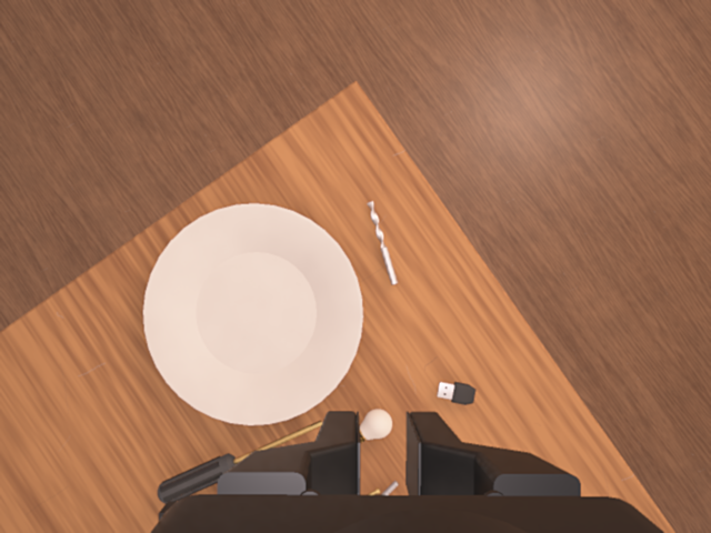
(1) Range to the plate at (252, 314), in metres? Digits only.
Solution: 0.460
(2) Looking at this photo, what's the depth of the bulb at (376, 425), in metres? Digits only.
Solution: 0.436
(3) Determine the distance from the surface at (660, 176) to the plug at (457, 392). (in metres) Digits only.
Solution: 1.052
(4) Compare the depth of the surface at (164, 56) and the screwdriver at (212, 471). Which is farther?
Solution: surface at (164, 56)
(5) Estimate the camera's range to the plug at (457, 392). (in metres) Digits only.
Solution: 0.449
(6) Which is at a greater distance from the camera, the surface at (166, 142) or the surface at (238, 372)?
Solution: surface at (166, 142)
